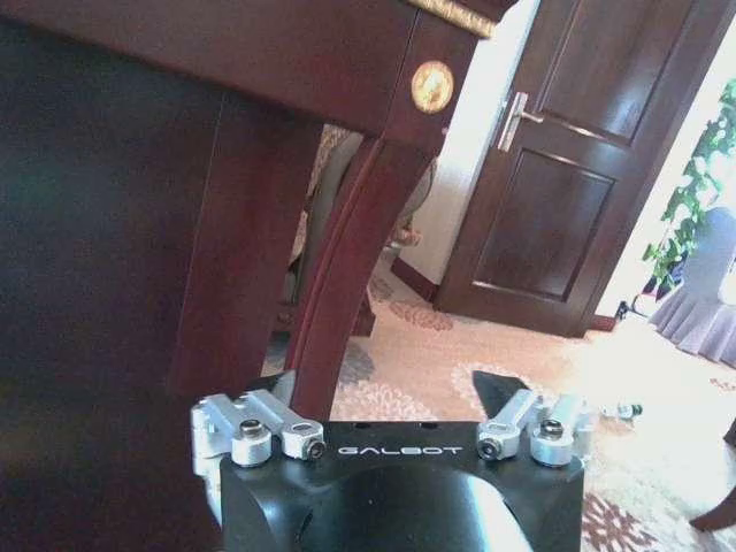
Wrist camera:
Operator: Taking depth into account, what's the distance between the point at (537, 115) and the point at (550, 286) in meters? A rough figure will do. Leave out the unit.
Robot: 0.7
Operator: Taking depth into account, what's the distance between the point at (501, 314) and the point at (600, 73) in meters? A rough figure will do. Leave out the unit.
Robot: 1.0
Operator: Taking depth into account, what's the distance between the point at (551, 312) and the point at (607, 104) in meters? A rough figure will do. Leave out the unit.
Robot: 0.9
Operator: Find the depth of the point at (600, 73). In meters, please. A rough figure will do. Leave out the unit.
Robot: 1.7
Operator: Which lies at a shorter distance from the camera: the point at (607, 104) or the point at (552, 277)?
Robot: point at (607, 104)
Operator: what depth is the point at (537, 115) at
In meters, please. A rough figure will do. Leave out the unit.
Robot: 1.7
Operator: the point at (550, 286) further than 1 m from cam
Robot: Yep
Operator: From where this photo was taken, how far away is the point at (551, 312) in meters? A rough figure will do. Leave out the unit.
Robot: 2.1
